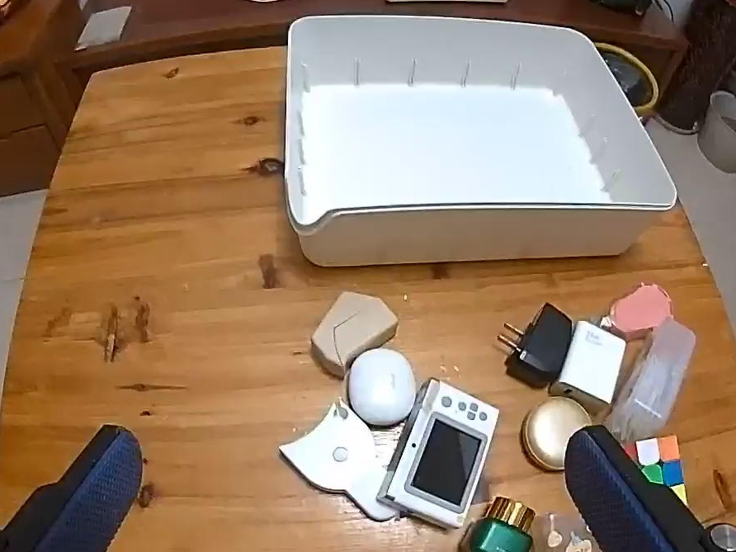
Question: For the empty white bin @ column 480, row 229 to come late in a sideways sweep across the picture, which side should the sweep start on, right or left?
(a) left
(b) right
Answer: a

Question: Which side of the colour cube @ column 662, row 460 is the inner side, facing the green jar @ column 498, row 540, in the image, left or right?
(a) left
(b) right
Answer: a

